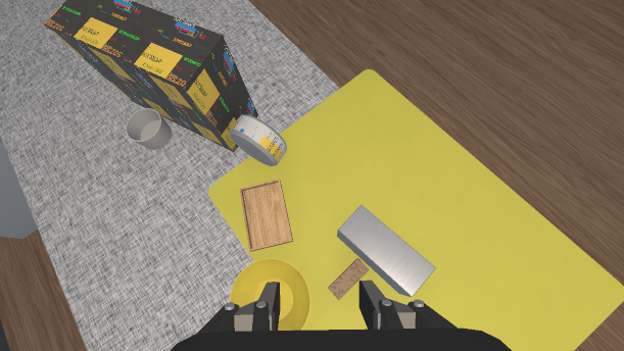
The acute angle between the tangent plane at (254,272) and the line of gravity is 44 degrees.
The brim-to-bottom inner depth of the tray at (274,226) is 0.8 centimeters.
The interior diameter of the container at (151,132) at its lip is 5.7 centimeters.
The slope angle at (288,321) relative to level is 42 degrees.
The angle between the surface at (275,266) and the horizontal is 46 degrees.
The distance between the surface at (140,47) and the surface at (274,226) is 28.2 centimeters.
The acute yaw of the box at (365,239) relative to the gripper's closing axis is 45 degrees.
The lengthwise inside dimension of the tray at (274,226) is 9.1 centimeters.
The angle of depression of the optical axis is 70 degrees.
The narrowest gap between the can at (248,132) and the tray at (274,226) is 2.0 centimeters.
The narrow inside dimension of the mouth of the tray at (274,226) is 5.8 centimeters.
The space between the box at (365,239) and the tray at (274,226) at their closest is 6.3 centimeters.
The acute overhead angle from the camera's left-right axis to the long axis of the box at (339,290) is 43 degrees.
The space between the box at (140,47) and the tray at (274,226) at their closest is 6.9 centimeters.
